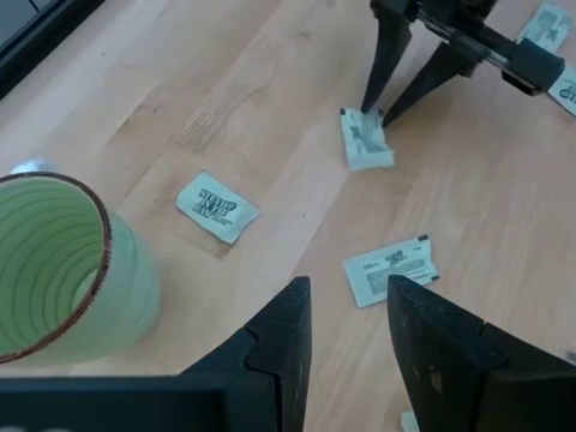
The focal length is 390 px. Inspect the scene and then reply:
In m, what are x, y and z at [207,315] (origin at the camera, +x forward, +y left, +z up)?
(0.260, 0.053, -0.066)

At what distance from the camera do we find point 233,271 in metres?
0.27

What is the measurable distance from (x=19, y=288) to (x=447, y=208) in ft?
0.90

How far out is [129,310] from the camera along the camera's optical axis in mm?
197

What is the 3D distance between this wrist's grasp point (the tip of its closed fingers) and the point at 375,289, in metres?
0.15

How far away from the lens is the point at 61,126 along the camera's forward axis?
0.33 meters

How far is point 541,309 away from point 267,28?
0.32 m

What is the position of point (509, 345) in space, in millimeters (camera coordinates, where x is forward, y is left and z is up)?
(64, -38, -22)

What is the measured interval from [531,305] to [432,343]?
21.9 cm

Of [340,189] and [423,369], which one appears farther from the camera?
[340,189]

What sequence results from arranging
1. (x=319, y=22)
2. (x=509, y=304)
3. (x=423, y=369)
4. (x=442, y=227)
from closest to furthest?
(x=423, y=369) < (x=509, y=304) < (x=442, y=227) < (x=319, y=22)

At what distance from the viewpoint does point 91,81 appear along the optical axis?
352 mm

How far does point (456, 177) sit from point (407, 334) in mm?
231

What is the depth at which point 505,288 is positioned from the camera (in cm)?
25.1

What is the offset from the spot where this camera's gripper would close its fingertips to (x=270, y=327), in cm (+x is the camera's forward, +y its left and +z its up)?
(-3.4, 2.0, -0.1)

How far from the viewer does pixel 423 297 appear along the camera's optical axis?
0.09m

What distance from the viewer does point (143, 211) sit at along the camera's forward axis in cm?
29.5

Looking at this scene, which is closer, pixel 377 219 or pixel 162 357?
pixel 162 357

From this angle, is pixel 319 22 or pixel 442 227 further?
pixel 319 22

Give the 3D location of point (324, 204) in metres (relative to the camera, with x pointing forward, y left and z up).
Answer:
(0.286, -0.027, 0.008)

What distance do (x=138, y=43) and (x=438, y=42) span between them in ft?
0.90

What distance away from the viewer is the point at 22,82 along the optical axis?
1.171ft

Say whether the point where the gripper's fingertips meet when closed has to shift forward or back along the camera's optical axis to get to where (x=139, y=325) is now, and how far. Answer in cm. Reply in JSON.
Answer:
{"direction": "forward", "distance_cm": 11.3}

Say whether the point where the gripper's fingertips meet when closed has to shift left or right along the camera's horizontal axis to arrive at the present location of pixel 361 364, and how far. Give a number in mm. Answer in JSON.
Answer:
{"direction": "right", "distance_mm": 30}

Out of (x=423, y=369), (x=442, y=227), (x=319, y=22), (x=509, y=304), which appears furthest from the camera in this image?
(x=319, y=22)

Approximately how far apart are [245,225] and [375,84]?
0.15 metres

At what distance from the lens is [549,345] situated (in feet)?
0.77
